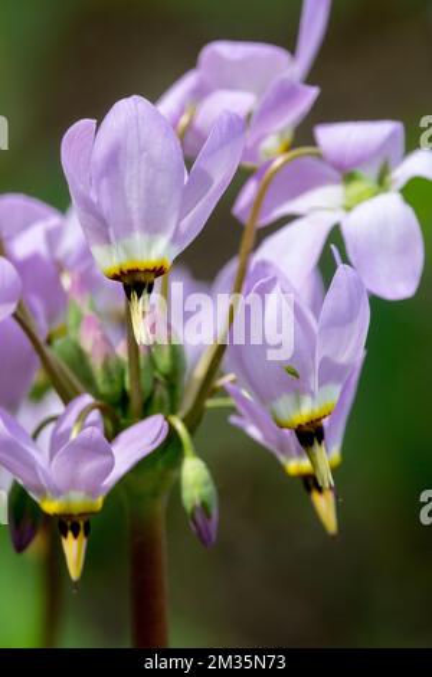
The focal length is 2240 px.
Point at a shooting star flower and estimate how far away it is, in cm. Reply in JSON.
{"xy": [143, 192], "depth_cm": 20.6}
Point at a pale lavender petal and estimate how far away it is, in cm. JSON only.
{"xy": [137, 170], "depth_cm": 20.6}
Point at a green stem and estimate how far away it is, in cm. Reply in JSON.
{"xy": [246, 249], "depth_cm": 22.4}
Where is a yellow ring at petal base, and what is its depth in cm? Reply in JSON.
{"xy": [138, 270], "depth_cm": 20.8}
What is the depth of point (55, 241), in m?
0.251
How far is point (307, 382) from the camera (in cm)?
21.1
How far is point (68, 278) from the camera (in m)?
0.250
